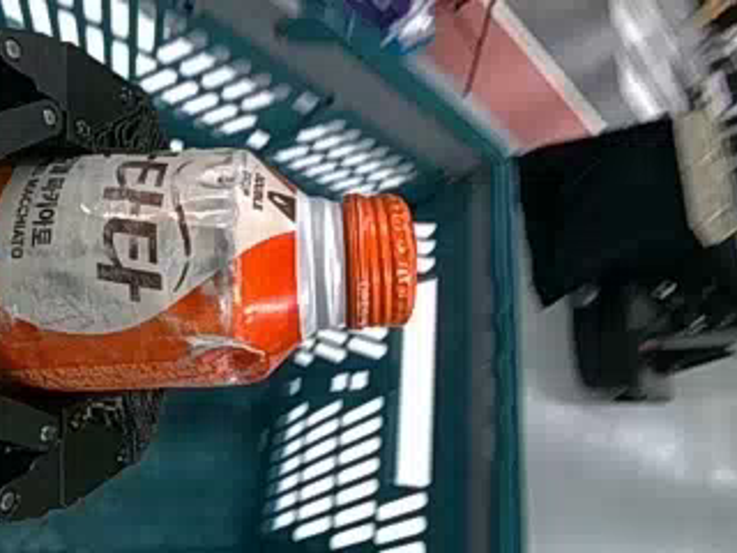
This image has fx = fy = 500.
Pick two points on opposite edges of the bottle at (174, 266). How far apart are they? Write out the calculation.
Actual span ~ 6.2 cm
Opposite edges: (170, 156), (180, 386)
Span in the image = sqrt((180 - 170)**2 + (386 - 156)**2) = 230 px
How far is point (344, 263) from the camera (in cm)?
14.0
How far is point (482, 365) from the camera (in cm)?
29.8
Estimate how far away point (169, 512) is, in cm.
40.3
